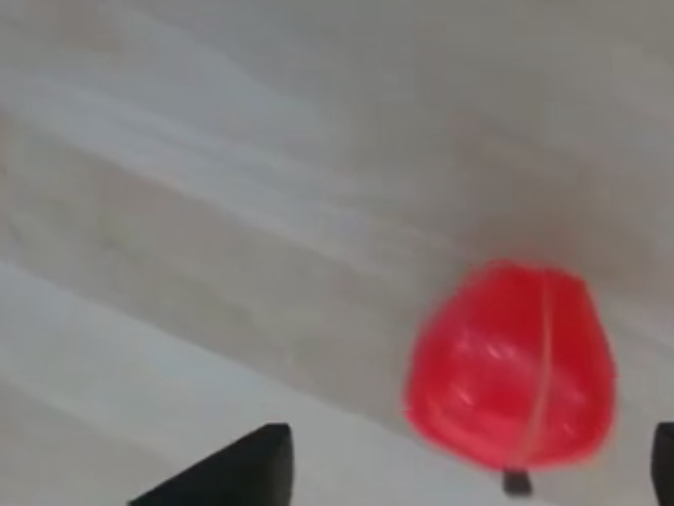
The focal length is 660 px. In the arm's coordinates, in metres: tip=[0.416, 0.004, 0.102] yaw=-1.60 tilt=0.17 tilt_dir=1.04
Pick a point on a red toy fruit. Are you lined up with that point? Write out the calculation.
Red toy fruit: pixel (510, 395)
Spot straight below the gripper: (496, 358)
Error right in the picture ≈ 0.004 m
Error up in the picture ≈ -0.009 m
Picture right, in the arm's axes = (cos(yaw), sin(yaw)) = (cos(-1.60), sin(-1.60)) = (-0.029, -1.000)
Picture up, in the arm's axes = (-sin(yaw), cos(yaw)) = (1.000, -0.029)
Move = error right × picture right + error up × picture up = 0.004 × (-0.029, -1.000) + (-0.009) × (1.000, -0.029) = (-0.009, -0.004) m
New position = tip + move = (0.416, 0.004) + (-0.009, -0.004) = (0.407, 0.000) m
Length of the move = √((-0.009)² + (-0.004)²) = 0.010 m
Lined up (within 0.02 m)? 0.010 < 0.02, so yes
